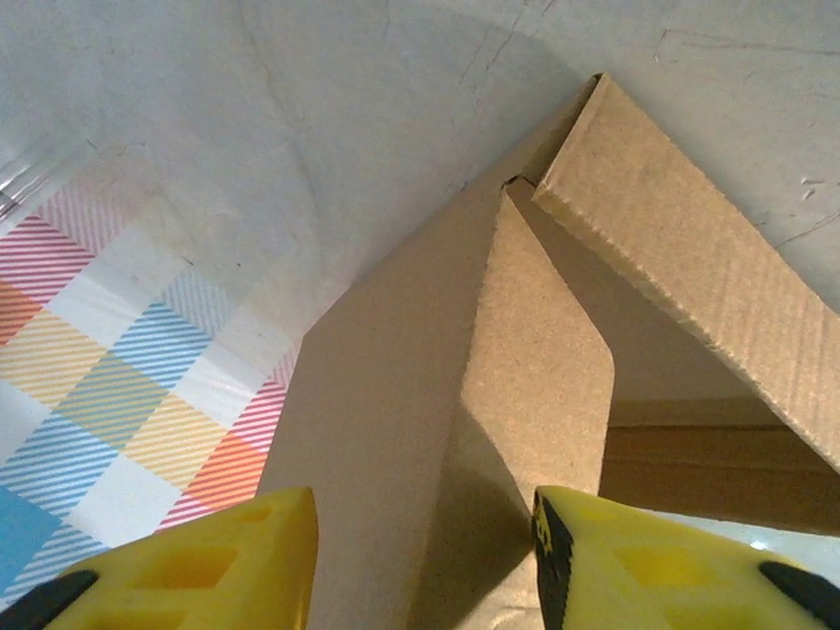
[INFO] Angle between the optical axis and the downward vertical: 65 deg
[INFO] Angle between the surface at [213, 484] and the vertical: 0 deg
